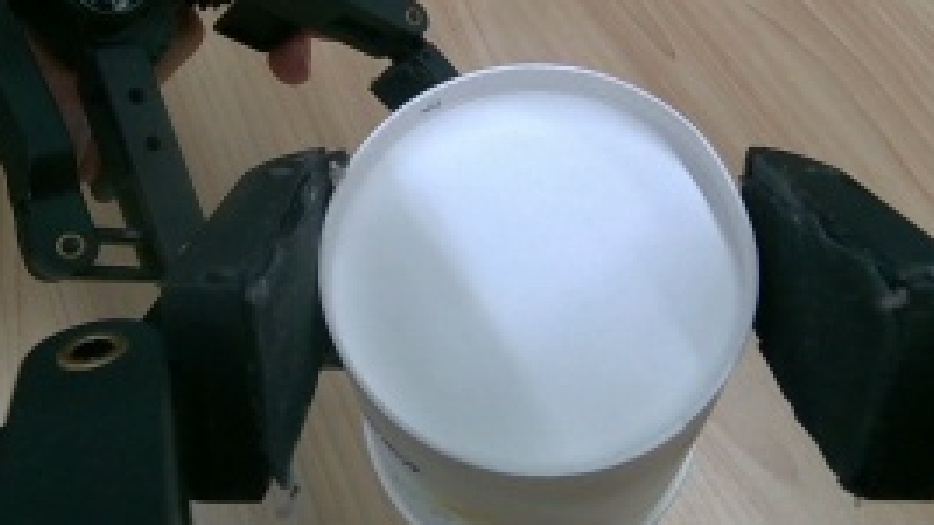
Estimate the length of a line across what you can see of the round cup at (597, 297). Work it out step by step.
Real size: about 4.8 cm
Edges: (352, 377), (755, 246)
Size in pixels = sqrt((755 - 352)^2 + (377 - 246)^2) = 424 px
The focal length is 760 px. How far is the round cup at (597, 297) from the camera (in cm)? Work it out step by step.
Distance = focal length * real size / size in pixels = 760 * 4.8 / 424 = 8.6 cm
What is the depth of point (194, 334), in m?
0.07
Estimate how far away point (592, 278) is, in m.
0.09
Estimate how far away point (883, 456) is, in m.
0.07
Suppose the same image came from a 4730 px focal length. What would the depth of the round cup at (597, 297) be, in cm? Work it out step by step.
Distance = focal length * real size / size in pixels = 4730 * 4.8 / 424 = 53.5 cm
